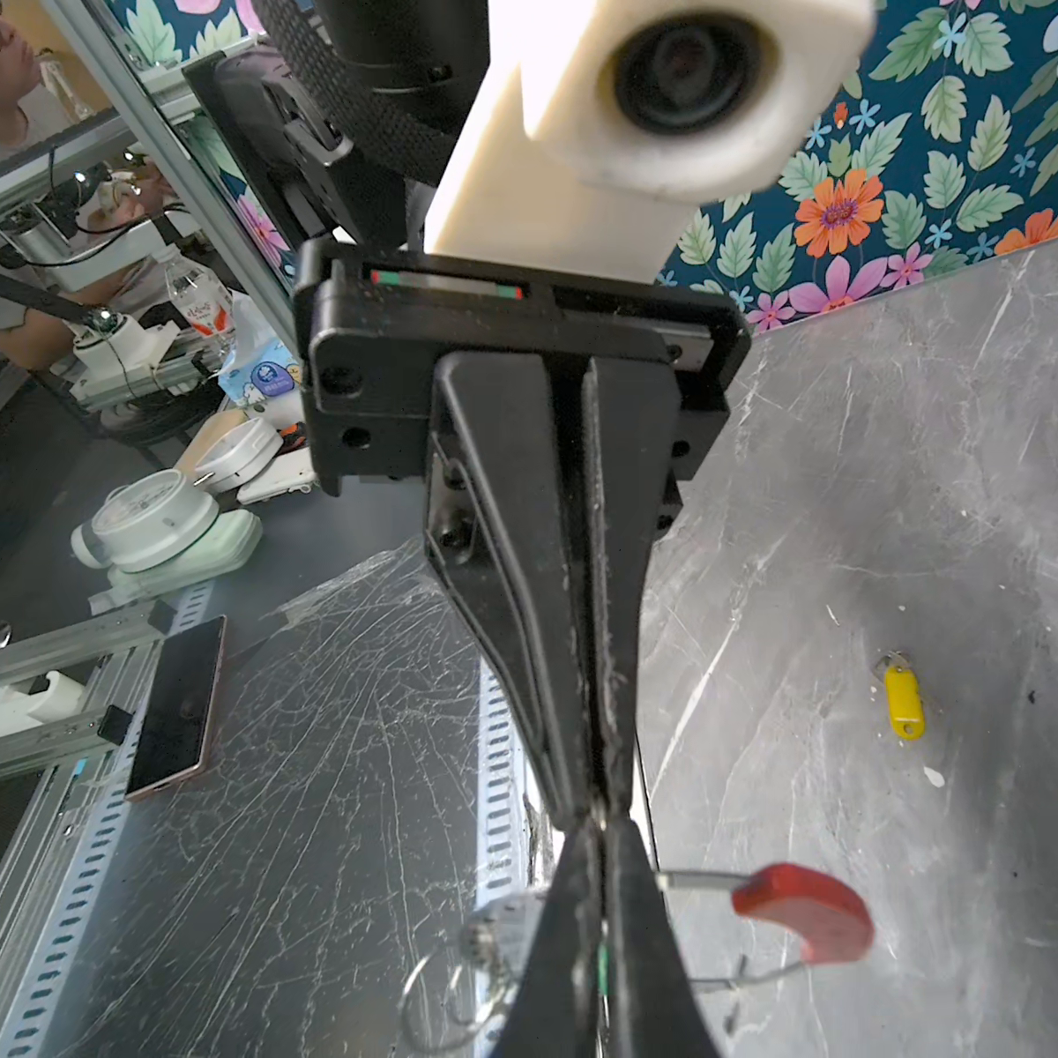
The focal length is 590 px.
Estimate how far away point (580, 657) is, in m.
0.10
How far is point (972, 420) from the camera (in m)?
0.56
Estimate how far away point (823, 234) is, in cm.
72.3
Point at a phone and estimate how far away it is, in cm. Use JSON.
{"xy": [192, 655], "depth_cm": 60.9}
